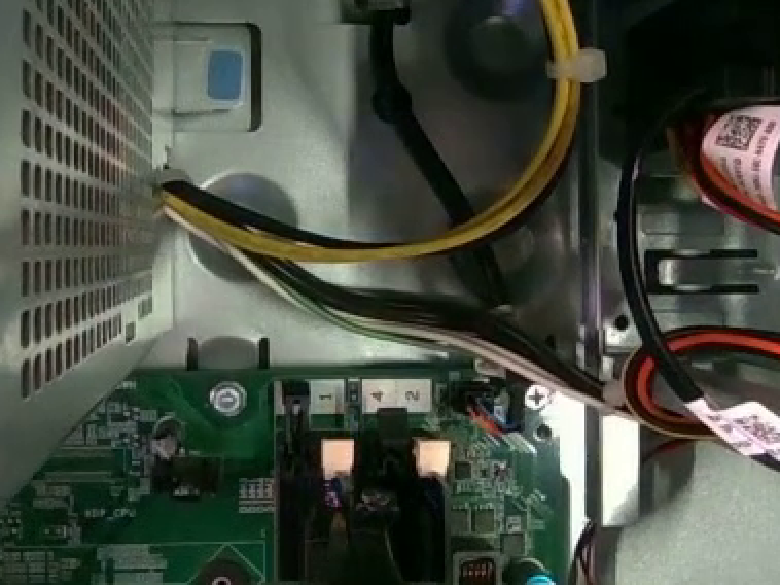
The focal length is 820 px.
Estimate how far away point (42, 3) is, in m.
0.07
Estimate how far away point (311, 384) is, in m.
0.19
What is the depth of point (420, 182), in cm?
20.3
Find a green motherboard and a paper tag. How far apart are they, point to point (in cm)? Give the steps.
Green motherboard: at (157, 497), depth ≈ 18.8 cm
Paper tag: at (741, 143), depth ≈ 13.8 cm
Gap in the image plane ≈ 13.2 cm
Depth gap = 18.8 - 13.8 = 5.0 cm
Distance = √(gap in the image plane² + depth gap²) = √(13.2² + 5.0²) = 14.1 cm
